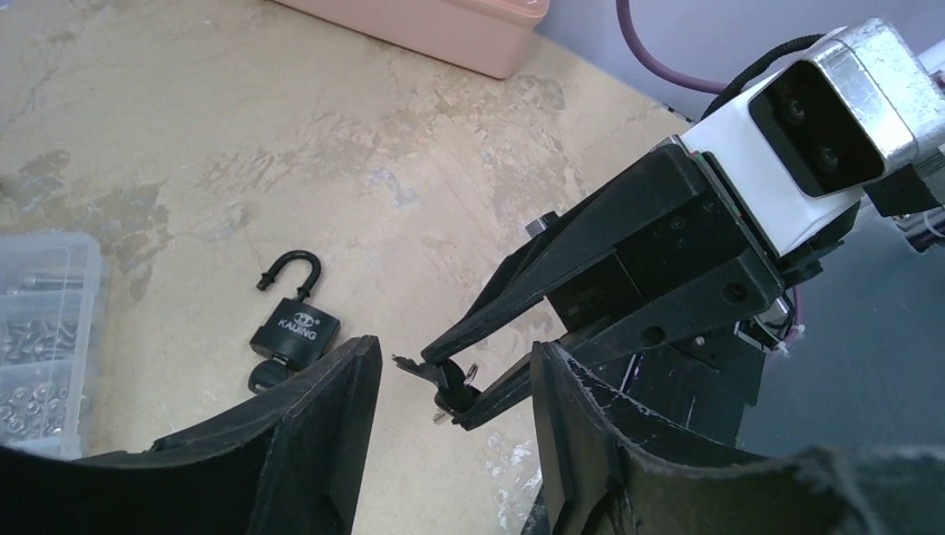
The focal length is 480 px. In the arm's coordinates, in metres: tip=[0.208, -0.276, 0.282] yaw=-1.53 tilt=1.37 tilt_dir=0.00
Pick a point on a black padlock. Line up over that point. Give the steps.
Black padlock: pixel (291, 321)
Spot straight below the gripper: (396, 471)
Offset right in the image ≈ -0.094 m
Offset up in the image ≈ 0.105 m
Image right, in the arm's axes = (cos(yaw), sin(yaw)) = (cos(-1.53), sin(-1.53)) = (0.041, -0.999)
Image up, in the arm's axes = (-sin(yaw), cos(yaw)) = (0.999, 0.041)
Move = offset right × image right + offset up × image up = -0.094 × (0.041, -0.999) + 0.105 × (0.999, 0.041) = (0.101, 0.098) m
Goal = tip + move = (0.208, -0.276) + (0.101, 0.098) = (0.309, -0.178) m
Distance to move = √(0.101² + 0.098²) = 0.141 m
Already lined up (within 0.02 m)? 0.141 ≥ 0.02, so no
